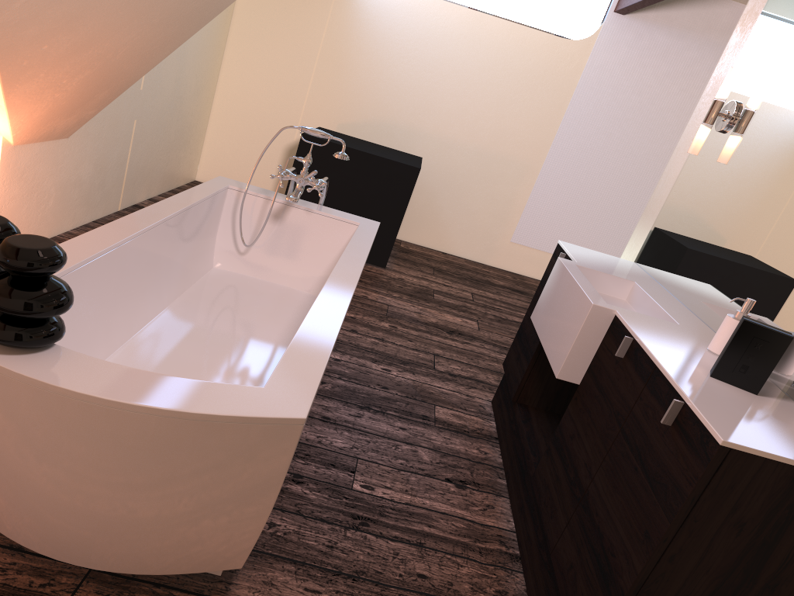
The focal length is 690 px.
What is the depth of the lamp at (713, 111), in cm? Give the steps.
Opposite edges: (733, 68), (689, 153)
Actual size ≈ 37.0 cm
Size in the image = √((733 - 689)² + (153 - 68)²) = 96 px
Distance = focal length · actual size / size in the image = 690 · 37.0 / 96 = 265.9 cm
